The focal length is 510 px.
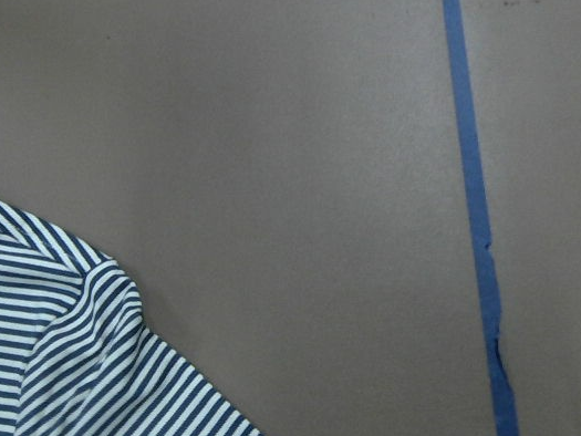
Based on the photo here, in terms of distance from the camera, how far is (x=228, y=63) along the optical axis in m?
0.309

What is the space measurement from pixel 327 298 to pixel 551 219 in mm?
121

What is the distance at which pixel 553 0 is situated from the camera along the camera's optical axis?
0.292 metres

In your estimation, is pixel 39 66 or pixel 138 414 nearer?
pixel 138 414

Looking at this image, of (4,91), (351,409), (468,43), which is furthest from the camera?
(4,91)

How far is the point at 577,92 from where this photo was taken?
0.899 ft

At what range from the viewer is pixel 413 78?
290 millimetres

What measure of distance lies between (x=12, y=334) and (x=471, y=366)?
0.770ft

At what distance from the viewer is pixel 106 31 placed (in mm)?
328

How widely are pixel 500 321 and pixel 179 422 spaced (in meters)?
0.162

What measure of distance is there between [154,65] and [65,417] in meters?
0.202

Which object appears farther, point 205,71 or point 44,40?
point 44,40

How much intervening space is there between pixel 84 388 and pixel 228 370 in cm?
7.1

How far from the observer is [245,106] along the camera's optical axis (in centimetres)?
29.9

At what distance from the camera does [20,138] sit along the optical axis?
1.029 ft

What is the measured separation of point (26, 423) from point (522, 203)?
0.893ft

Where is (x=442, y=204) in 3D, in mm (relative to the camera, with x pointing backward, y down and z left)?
(-267, -7, -80)

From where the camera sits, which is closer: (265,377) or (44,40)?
(265,377)

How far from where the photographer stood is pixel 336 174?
279 millimetres

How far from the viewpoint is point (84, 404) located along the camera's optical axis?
0.254 meters

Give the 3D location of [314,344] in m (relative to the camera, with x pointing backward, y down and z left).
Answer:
(-0.255, 0.063, -0.012)

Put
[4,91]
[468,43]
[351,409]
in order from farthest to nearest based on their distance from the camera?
[4,91] > [468,43] > [351,409]

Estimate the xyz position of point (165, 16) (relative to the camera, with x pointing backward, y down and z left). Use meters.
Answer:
(-0.325, -0.129, 0.080)
